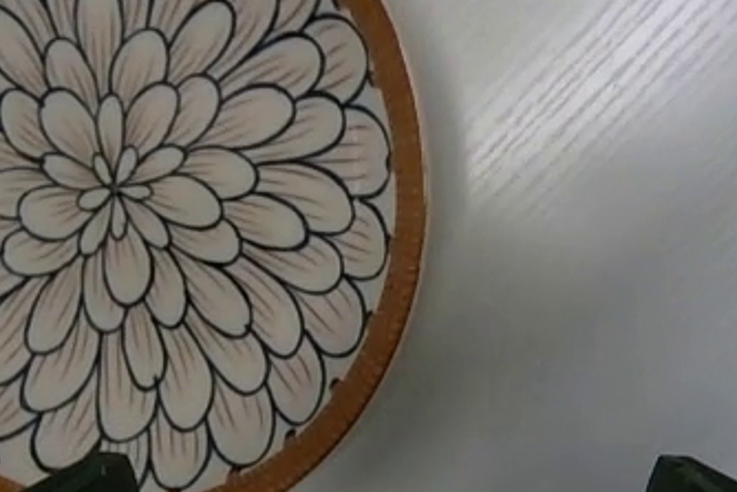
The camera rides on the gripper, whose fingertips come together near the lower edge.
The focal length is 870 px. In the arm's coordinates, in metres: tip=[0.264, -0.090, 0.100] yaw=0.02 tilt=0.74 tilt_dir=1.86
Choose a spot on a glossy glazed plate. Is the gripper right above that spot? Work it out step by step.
Glossy glazed plate: at (87, 155)
Going straight down, the gripper lands at: (477, 368)
Offset right in the picture: about -0.119 m
Offset up in the picture: about 0.063 m
Picture right, in the arm's axes = (cos(yaw), sin(yaw)) = (cos(0.02), sin(0.02)) = (1.000, 0.020)
Picture up, in the arm's axes = (-sin(yaw), cos(yaw)) = (-0.020, 1.000)
Move = offset right * picture right + offset up * picture up = -0.119 * (1.000, 0.020) + 0.063 * (-0.020, 1.000) = (-0.120, 0.061) m
Goal = tip + move = (0.264, -0.090) + (-0.120, 0.061) = (0.144, -0.029) m
Distance to move = sqrt((-0.120)^2 + 0.061^2) = 0.135 m
Lined up (within 0.02 m)? 0.135 >= 0.02, so no
